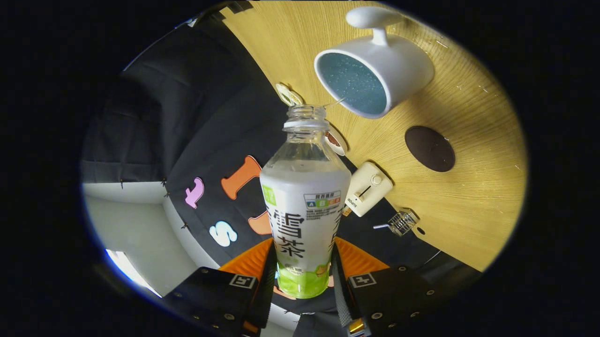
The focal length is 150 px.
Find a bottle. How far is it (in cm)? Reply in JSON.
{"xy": [305, 173], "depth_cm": 7.9}
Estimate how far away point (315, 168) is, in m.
0.082
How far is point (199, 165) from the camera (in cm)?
95.2
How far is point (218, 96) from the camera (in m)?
0.874
